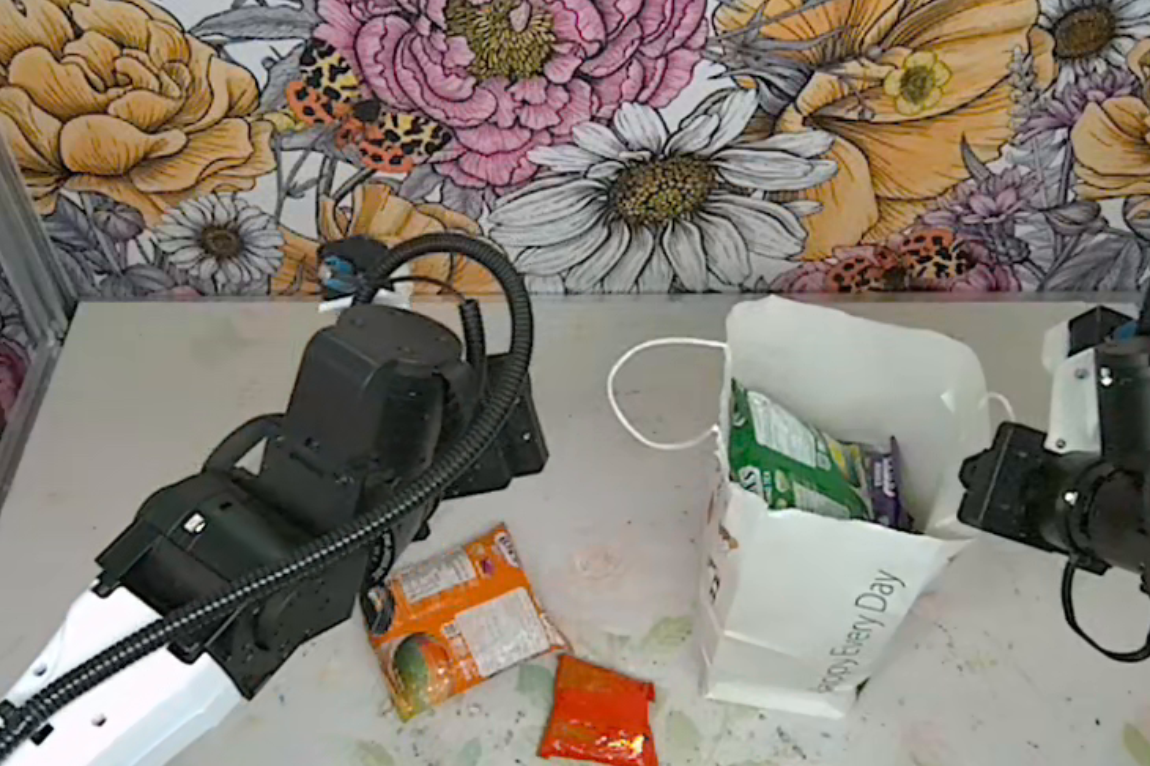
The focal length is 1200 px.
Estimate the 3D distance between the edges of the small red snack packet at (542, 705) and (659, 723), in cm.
9.2
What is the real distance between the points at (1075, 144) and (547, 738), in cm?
74.1
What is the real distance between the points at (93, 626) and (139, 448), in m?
0.68
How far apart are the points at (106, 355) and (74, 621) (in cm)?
79.5
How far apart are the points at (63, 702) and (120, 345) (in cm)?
83.1
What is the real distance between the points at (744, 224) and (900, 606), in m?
0.52
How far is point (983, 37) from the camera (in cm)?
104.4
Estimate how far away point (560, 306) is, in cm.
127.0
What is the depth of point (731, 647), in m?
0.88
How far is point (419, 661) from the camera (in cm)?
94.4
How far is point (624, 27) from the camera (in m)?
1.03
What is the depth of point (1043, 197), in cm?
118.6
